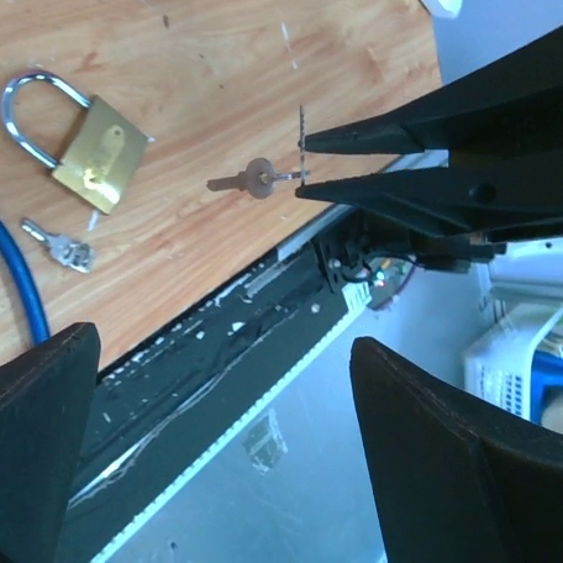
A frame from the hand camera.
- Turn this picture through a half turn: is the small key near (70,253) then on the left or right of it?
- Right.
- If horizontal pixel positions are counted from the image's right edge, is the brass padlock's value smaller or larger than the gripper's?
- Larger.
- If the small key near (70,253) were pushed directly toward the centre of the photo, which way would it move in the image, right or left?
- Right.
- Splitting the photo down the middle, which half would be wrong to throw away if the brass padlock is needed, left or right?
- Left.
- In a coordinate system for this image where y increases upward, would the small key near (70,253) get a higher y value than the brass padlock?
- No.
